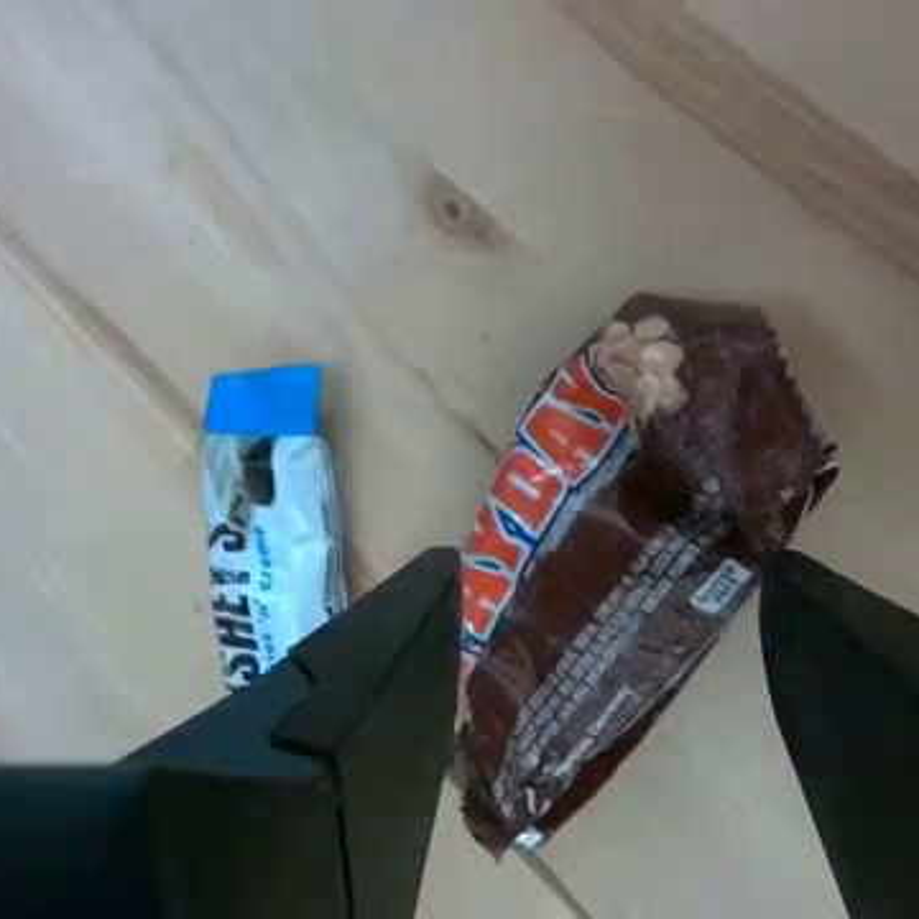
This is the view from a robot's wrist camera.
Starting above the blue-and-white candy bar @ (264, 522), does the gripper need to move right in the image to reach the brown candy bar @ (634, 575)?
Yes.
Suppose the brown candy bar @ (634, 575) stays put and the blue-and-white candy bar @ (264, 522) gets nudged toward it. Seen from the camera, does the blue-and-white candy bar @ (264, 522) slide left or right?
Right.
